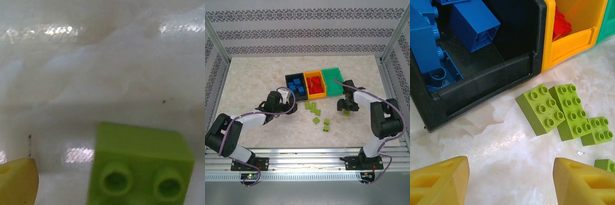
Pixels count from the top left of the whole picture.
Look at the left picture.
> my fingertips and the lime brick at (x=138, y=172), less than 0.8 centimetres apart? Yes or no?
no
